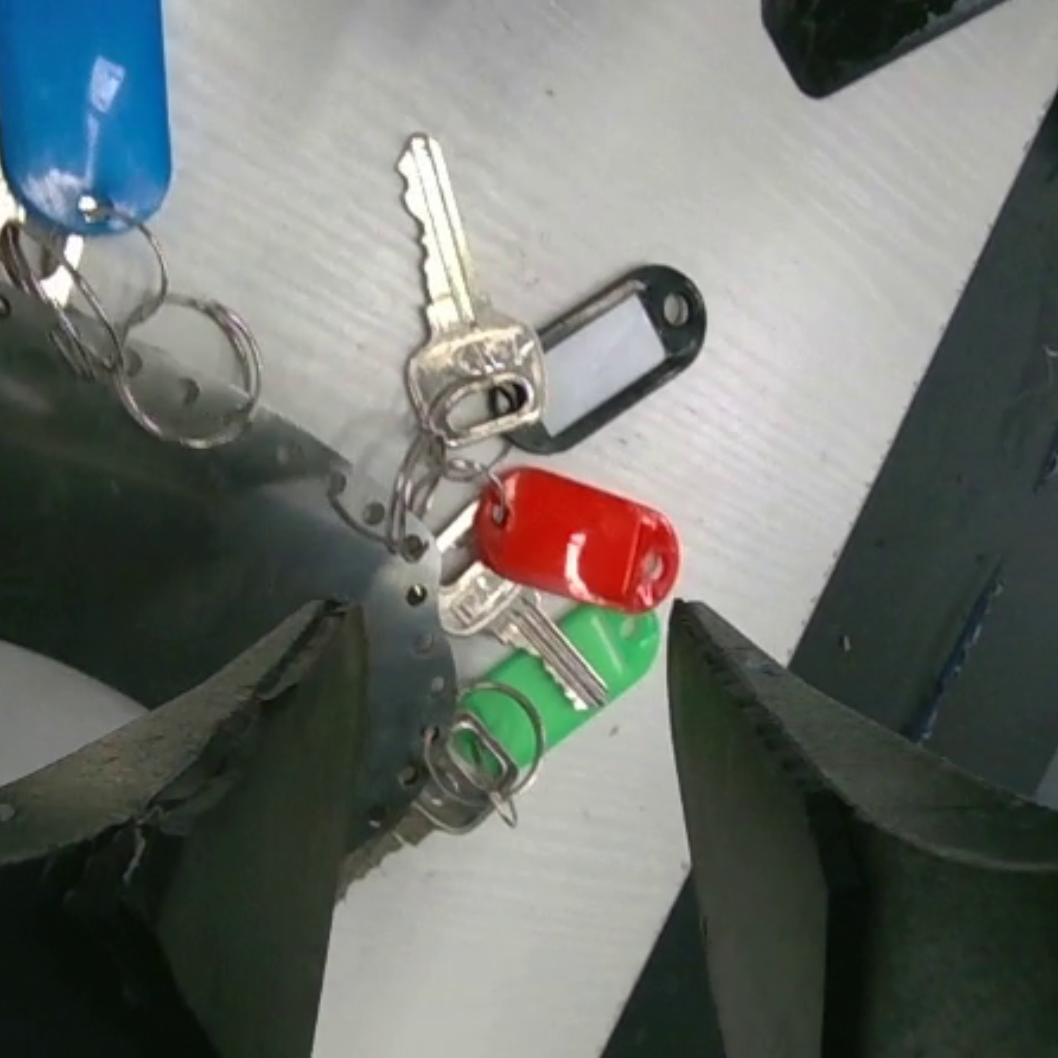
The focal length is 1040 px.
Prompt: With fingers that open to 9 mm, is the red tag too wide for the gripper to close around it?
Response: yes

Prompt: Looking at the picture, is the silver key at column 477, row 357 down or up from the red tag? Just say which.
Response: up

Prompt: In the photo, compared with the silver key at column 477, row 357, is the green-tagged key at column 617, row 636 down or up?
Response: down

